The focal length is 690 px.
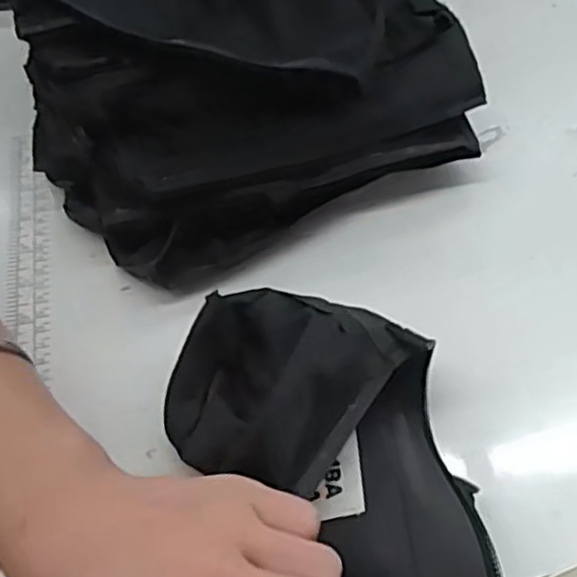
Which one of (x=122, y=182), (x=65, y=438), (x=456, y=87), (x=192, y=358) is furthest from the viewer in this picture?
(x=456, y=87)

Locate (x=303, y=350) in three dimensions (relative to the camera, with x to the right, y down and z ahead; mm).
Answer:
(7, 26, 299)

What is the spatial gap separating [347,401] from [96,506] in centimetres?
10.9

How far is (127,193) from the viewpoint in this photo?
15.51 inches

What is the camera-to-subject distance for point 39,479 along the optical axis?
27.8 cm

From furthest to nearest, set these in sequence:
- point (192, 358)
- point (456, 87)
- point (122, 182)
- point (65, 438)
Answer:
point (456, 87) > point (122, 182) > point (192, 358) > point (65, 438)

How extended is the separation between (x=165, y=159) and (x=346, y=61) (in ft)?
0.392

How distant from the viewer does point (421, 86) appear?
0.431 m

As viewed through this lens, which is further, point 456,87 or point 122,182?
point 456,87

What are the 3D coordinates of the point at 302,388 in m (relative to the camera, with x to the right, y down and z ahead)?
(0.006, 0.042, 0.298)

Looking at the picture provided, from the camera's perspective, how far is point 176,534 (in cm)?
25.3

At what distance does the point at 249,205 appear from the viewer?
0.416 meters

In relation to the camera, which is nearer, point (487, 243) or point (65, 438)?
point (65, 438)

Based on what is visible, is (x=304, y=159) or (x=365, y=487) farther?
(x=304, y=159)

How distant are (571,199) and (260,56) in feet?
0.751

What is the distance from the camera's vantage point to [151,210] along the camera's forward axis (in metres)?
0.401

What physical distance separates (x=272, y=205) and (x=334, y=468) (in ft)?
0.571

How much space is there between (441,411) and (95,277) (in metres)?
0.211

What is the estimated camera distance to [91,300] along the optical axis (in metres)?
0.405

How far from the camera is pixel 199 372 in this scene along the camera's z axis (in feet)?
1.117

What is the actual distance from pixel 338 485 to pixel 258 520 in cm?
5.7

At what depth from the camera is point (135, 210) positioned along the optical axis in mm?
399

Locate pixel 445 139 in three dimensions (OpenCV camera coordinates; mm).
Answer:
(101, -96, 431)
